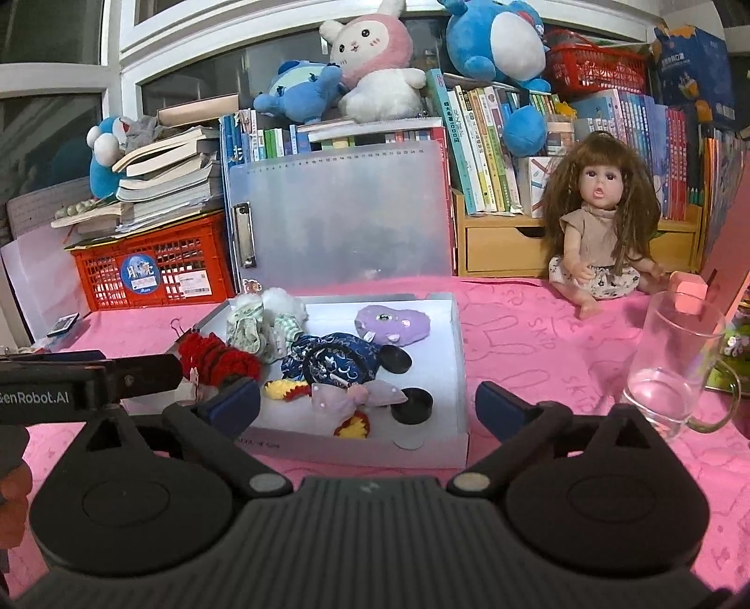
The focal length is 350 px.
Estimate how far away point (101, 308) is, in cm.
57.8
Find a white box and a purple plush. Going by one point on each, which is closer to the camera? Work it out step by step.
White box: at (438, 442), depth ≈ 20.1 cm
Purple plush: at (378, 324), depth ≈ 34.9 cm
Comparison: 20.1 < 34.9
Closer to the camera: white box
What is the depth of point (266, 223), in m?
0.500
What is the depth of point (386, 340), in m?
0.342
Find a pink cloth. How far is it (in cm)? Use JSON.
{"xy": [524, 341], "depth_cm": 34.9}
